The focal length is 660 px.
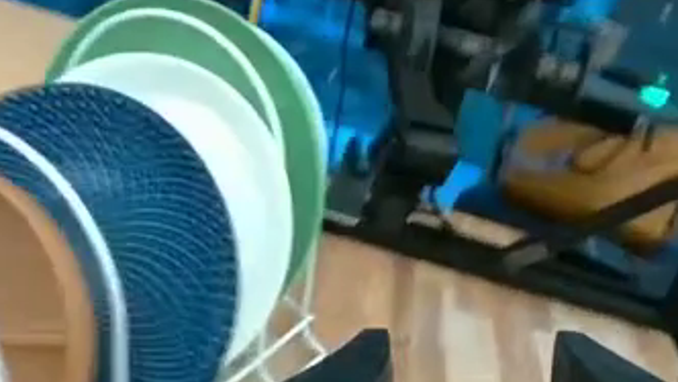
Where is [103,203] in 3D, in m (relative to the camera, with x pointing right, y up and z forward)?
(-0.119, -0.007, 0.347)

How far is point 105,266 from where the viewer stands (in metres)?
0.326

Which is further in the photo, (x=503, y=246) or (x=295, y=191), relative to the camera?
(x=503, y=246)

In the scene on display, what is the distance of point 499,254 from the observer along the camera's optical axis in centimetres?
77.3

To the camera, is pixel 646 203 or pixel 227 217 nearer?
pixel 227 217

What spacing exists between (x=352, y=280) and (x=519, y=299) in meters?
0.205

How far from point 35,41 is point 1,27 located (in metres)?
0.072

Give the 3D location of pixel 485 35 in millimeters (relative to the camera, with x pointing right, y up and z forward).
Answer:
(115, 121, 522)

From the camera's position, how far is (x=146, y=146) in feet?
1.167

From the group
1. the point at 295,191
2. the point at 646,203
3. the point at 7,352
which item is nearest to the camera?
the point at 7,352

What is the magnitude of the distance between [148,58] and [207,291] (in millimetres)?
163

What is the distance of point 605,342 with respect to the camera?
692mm

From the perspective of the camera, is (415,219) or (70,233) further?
(415,219)

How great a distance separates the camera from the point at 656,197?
69.6 cm

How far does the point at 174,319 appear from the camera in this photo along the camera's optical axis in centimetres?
34.3

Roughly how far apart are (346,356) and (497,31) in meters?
0.470

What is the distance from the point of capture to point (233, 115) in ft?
1.380

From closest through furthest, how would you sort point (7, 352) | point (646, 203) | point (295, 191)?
point (7, 352) → point (295, 191) → point (646, 203)

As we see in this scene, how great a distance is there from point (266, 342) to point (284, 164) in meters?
0.189

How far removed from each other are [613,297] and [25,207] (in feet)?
2.182

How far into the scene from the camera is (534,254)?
29.72 inches

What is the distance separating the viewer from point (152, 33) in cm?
45.4

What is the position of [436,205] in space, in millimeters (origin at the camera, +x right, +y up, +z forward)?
(119, -18, 800)
